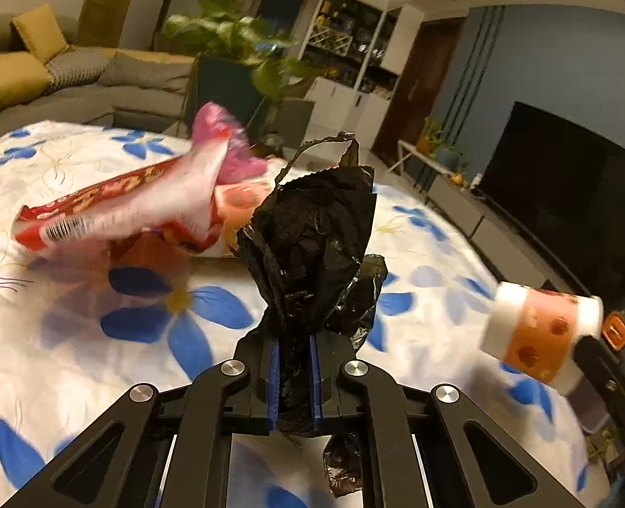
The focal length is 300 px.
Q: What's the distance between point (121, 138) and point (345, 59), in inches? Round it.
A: 195 inches.
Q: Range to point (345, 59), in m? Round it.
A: 4.14 meters.
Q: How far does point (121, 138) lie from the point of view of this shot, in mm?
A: 337 millimeters.
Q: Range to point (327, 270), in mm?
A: 97 millimeters.
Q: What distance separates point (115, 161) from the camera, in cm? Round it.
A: 28 centimeters.
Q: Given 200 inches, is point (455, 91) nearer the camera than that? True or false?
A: True.
